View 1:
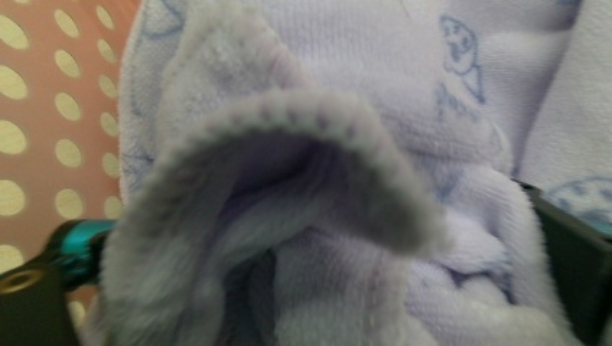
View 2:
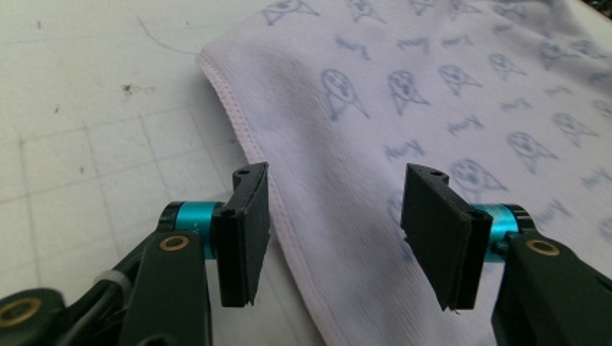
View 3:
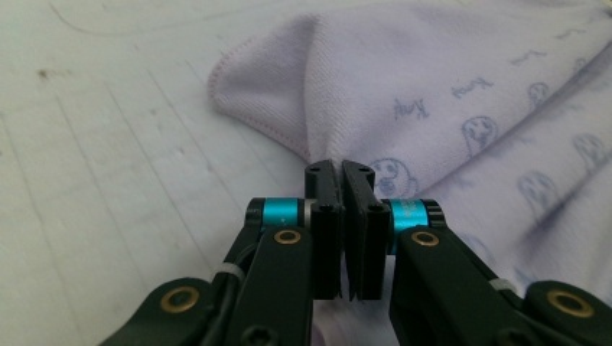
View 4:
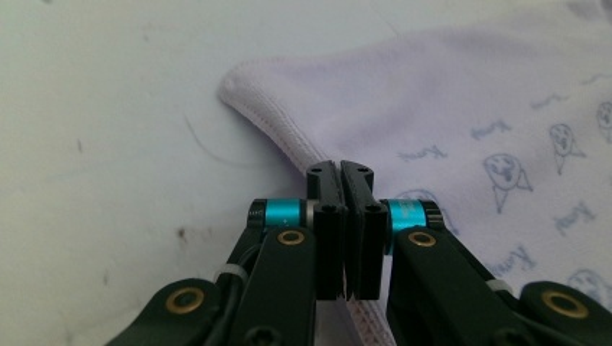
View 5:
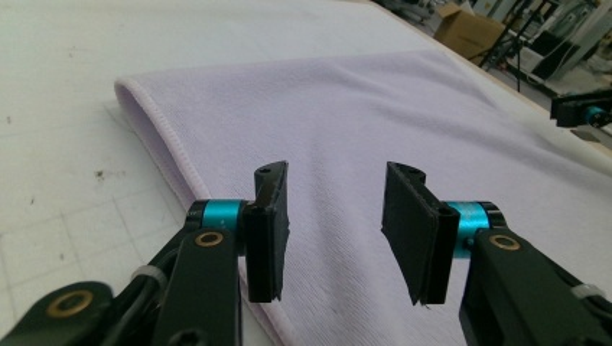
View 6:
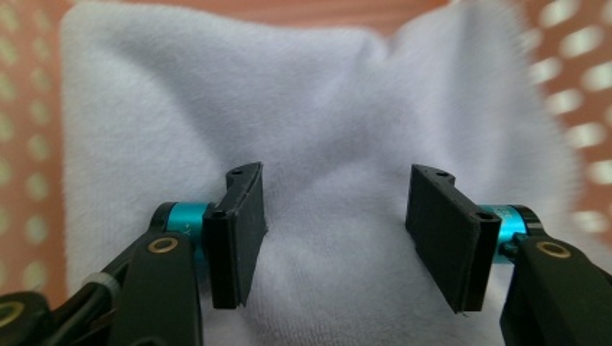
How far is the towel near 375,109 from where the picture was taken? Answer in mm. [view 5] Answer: 272 millimetres
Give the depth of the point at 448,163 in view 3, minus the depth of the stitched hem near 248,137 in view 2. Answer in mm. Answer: 25 millimetres
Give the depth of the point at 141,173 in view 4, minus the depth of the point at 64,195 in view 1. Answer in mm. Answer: 34 millimetres
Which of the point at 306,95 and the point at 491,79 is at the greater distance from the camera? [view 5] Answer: the point at 491,79
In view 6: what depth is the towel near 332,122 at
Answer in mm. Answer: 135 millimetres
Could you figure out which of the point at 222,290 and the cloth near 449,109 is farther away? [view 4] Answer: the cloth near 449,109
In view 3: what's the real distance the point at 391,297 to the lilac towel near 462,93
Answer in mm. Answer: 126 millimetres
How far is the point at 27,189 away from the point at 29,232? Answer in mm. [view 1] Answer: 12 millimetres
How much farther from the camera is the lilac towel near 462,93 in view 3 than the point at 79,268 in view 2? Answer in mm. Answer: 68 millimetres
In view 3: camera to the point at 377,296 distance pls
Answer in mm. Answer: 82 millimetres
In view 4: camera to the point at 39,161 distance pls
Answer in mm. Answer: 120 millimetres
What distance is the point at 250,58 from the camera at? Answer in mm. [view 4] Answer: 170 millimetres
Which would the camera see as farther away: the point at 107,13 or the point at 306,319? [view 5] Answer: the point at 107,13
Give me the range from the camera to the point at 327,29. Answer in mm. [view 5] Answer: 391 millimetres
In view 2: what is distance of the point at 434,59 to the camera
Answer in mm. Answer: 203 millimetres
